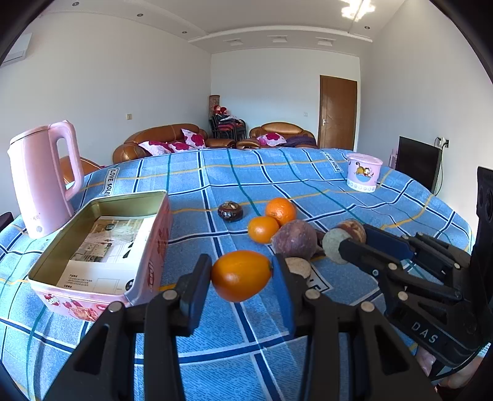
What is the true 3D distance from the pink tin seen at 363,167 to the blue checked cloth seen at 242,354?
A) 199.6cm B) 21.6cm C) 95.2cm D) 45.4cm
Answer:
D
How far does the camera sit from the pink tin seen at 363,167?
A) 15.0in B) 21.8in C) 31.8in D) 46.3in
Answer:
A
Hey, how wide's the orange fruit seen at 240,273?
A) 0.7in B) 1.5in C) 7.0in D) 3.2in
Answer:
B
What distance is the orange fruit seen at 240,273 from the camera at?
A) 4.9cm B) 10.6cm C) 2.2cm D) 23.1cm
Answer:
B
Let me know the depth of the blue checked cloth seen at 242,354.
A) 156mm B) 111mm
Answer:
B
